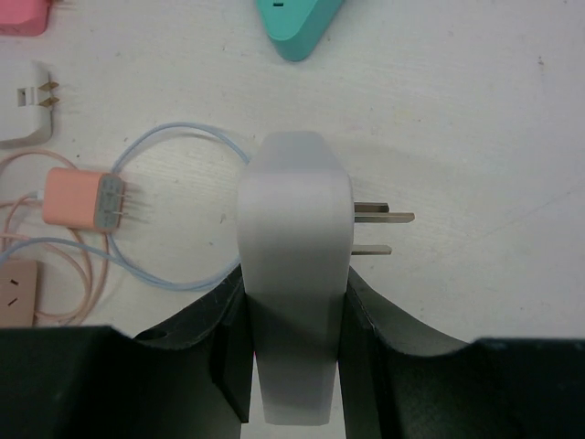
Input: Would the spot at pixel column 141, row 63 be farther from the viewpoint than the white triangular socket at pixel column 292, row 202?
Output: Yes.
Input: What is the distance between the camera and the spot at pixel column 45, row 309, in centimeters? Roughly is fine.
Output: 27
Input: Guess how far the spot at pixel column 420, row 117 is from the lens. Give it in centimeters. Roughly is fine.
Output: 26
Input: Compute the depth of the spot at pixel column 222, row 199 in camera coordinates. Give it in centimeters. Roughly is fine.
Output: 27
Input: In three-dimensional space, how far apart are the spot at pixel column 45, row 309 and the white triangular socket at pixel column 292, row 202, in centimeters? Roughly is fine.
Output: 28
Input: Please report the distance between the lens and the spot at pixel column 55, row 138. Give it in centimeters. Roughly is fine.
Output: 28
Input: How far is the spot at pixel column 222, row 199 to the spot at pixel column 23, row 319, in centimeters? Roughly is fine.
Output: 17
